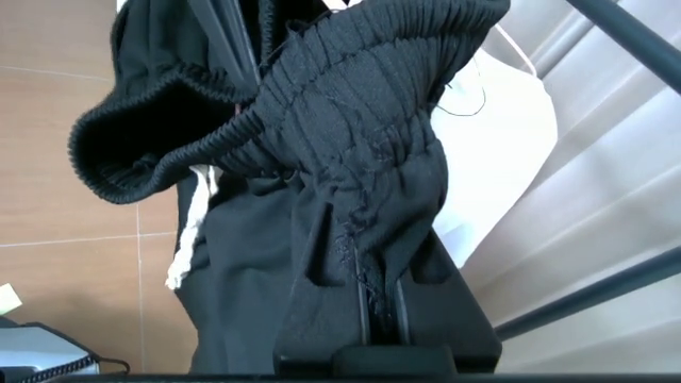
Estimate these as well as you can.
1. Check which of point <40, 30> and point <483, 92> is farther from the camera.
Point <40, 30>
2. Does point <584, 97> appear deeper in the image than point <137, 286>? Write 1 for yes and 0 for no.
0
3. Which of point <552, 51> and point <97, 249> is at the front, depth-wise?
Point <552, 51>
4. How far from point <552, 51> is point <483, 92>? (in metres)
Approx. 0.327 metres
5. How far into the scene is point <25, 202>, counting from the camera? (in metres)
Approx. 1.085 metres
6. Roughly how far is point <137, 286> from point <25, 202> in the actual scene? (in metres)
Approx. 0.451 metres
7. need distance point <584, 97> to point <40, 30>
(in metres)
Approx. 2.024 metres
